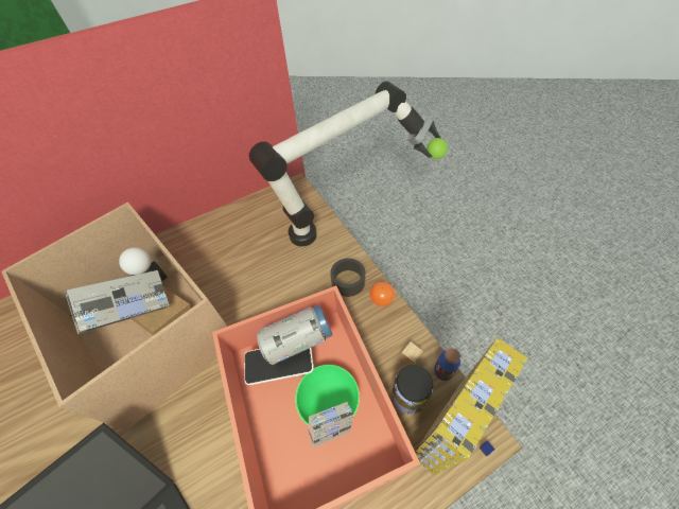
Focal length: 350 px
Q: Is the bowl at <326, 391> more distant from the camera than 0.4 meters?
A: Yes
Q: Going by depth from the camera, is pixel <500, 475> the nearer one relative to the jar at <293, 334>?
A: No
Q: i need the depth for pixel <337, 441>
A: Approximately 0.759 meters
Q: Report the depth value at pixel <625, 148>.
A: Approximately 2.168 meters
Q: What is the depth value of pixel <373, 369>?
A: Approximately 0.729 meters
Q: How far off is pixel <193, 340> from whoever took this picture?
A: Approximately 0.776 meters
